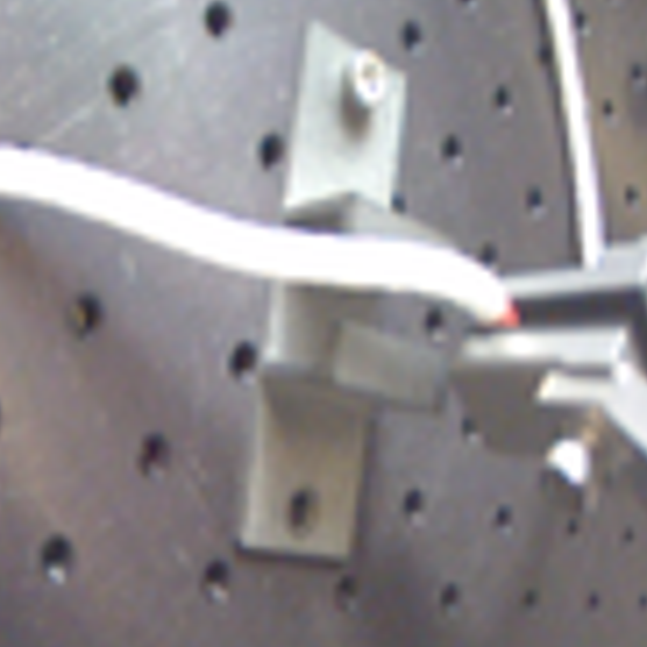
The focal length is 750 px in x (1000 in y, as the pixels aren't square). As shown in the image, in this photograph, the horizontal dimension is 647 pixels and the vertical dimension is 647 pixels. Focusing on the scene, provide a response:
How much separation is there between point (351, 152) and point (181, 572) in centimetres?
8.0

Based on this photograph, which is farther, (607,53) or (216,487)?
(607,53)

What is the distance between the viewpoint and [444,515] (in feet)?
0.626

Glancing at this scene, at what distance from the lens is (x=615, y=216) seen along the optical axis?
0.241 metres

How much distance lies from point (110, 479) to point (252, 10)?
0.081 metres

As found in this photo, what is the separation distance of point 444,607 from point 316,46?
11.6 cm

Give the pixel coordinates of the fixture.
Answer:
[330, 309]

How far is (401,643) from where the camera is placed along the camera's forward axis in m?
0.182

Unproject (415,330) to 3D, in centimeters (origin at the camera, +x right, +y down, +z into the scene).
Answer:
(2.3, 0.1, 18.7)

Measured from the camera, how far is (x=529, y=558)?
0.695 ft

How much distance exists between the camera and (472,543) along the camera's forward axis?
197 mm

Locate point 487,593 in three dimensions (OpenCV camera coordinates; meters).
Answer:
(0.046, 0.057, 0.201)

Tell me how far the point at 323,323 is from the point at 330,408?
0.065ft

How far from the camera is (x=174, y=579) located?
0.147 metres

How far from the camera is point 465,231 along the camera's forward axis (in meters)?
0.197

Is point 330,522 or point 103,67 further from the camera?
point 330,522

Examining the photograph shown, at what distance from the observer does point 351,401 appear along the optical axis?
0.155 meters

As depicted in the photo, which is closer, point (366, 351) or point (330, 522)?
point (366, 351)
